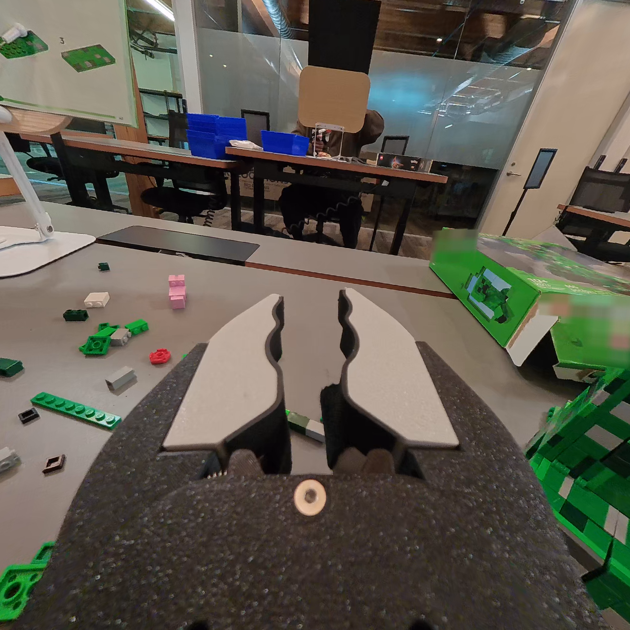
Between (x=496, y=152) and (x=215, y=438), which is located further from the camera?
(x=496, y=152)

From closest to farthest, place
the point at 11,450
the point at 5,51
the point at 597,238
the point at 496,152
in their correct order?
the point at 11,450, the point at 5,51, the point at 597,238, the point at 496,152

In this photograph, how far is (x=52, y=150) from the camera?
2427 mm

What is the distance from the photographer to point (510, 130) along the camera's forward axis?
10.131 ft

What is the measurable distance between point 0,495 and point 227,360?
164 millimetres

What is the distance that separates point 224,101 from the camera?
3183mm

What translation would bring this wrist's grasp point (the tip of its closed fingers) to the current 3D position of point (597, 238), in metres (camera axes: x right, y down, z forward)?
(1.940, -0.516, 1.671)

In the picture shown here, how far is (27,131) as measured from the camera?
0.978ft

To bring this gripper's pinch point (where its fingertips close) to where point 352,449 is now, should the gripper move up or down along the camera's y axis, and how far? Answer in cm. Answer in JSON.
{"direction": "down", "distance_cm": 9.3}

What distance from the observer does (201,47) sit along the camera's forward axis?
9.670 ft

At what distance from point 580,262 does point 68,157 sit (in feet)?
7.546

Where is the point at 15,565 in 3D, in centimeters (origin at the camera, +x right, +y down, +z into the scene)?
(-12.7, 10.6, 11.2)

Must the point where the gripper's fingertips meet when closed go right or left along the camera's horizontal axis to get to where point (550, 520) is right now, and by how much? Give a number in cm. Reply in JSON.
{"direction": "right", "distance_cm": 4.6}

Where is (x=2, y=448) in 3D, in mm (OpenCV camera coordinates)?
(-184, 78, 155)

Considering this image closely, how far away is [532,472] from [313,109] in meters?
1.672

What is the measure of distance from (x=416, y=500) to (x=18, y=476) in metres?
0.212

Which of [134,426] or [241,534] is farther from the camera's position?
[134,426]

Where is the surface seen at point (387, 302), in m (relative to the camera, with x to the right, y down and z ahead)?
(0.103, -0.018, 0.375)

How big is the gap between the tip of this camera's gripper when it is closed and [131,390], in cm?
16.4

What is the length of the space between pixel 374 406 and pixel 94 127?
135.92 inches

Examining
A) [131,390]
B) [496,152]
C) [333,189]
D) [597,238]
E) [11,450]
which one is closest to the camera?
[11,450]

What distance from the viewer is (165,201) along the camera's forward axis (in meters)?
2.013

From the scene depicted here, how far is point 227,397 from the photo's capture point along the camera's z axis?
0.241 ft

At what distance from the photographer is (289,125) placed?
3250 millimetres

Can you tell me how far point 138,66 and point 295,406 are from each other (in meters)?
5.174

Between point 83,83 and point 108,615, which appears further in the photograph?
point 83,83

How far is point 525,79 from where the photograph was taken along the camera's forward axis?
9.371ft
